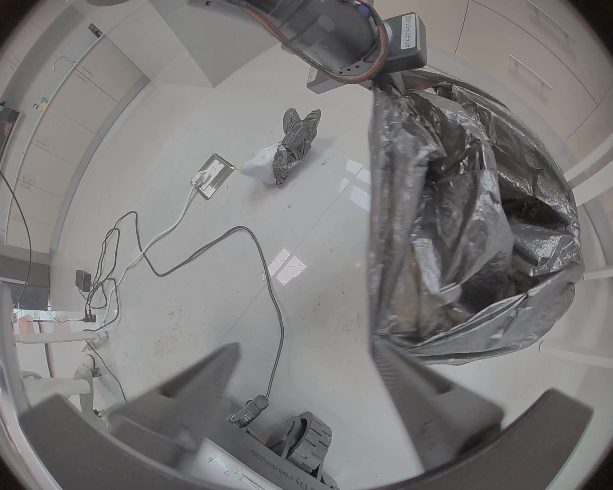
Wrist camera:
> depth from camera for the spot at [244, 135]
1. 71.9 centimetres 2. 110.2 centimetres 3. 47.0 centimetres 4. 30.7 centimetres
3. 47.0 centimetres
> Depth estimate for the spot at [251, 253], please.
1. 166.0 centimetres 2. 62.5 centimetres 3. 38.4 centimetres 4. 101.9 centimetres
3. 38.4 centimetres
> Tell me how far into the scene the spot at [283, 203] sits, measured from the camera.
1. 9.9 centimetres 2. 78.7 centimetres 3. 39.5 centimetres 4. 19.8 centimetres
3. 39.5 centimetres
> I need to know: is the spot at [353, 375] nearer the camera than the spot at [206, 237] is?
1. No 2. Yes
2. Yes
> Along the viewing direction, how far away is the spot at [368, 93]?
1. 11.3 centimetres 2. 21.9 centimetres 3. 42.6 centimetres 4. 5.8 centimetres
3. 42.6 centimetres
